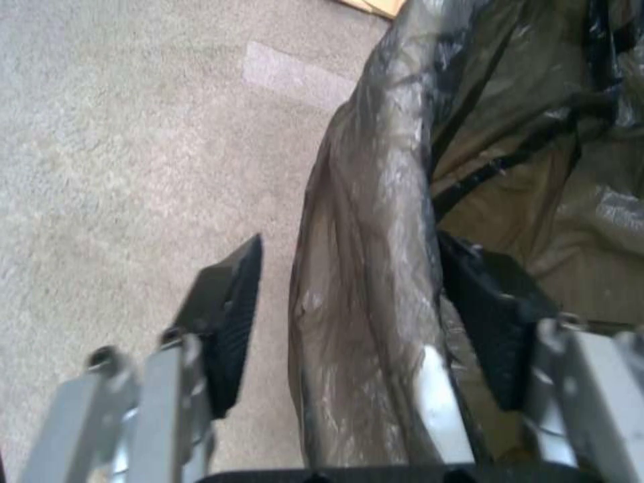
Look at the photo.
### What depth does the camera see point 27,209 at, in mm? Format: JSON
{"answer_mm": 279}

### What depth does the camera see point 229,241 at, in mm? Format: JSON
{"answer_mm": 315}

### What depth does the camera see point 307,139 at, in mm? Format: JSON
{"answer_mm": 365}

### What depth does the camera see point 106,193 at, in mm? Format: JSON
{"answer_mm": 298}

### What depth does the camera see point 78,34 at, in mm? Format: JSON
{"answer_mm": 332}

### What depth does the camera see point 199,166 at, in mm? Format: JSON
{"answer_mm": 326}

